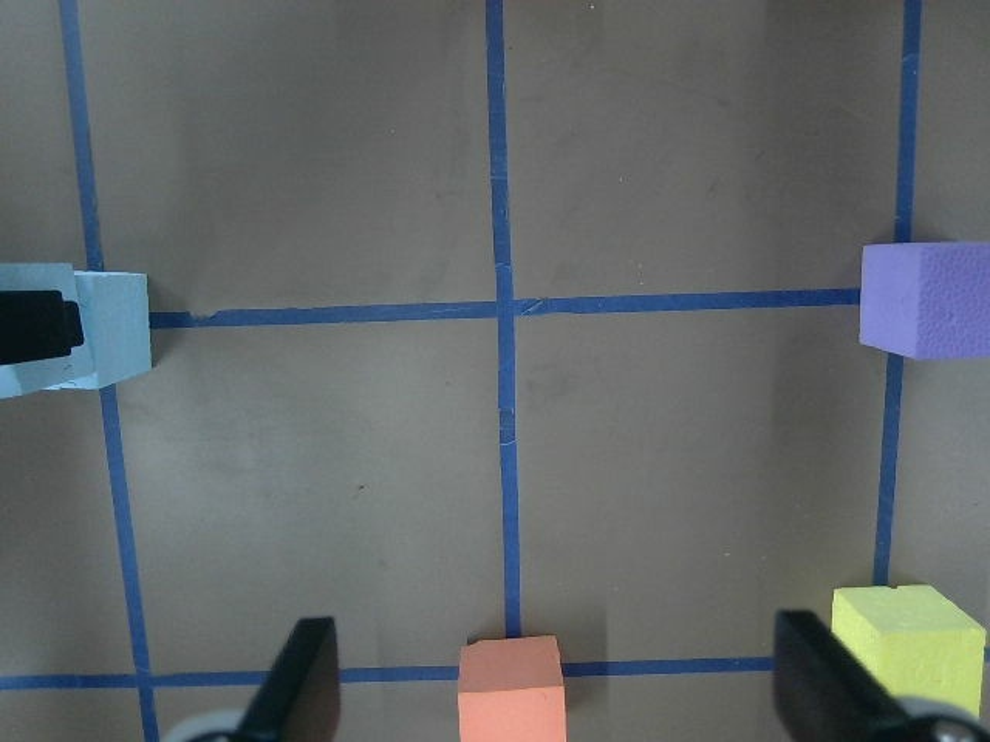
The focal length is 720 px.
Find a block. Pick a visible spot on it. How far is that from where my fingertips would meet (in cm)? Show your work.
Where the fingertips would meet: at (551, 629), depth ~ 16.0 cm
Block: at (511, 684), depth ~ 41.6 cm
Forward = object depth - fingertip depth = 41.6 - 16.0 = 25.6 cm
Right of the fingertips ~ -0.4 cm
Down from the fingertips ~ 12.4 cm
Straight-line distance = sqrt(forward**2 + right**2 + down**2) = sqrt(25.6**2 + (-0.4)**2 + 12.4**2) = 28.4 cm
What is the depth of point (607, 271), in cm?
43.0
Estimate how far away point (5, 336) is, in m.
0.264
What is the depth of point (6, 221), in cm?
42.7
